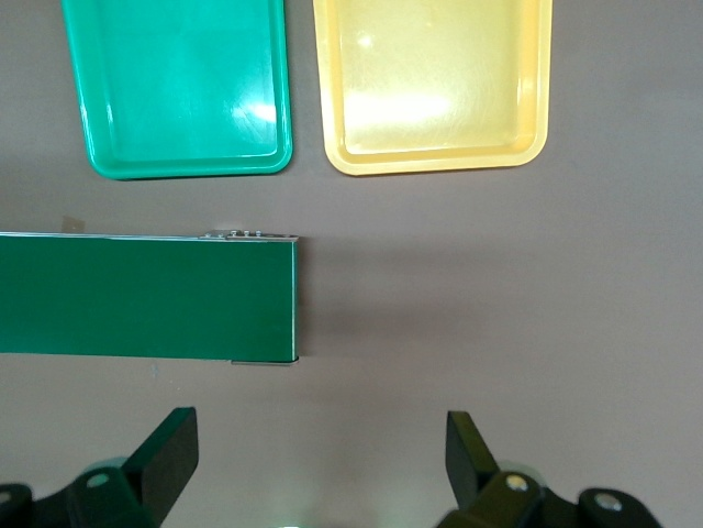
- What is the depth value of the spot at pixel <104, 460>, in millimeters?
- 635mm
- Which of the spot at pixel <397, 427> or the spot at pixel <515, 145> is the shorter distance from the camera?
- the spot at pixel <515, 145>
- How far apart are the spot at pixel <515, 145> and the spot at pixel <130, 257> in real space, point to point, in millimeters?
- 483mm
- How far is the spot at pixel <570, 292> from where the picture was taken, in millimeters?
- 568mm
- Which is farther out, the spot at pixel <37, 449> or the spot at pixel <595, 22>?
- the spot at pixel <37, 449>
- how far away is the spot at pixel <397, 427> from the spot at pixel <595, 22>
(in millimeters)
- 579mm
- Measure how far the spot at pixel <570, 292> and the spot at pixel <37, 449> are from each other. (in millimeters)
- 807mm
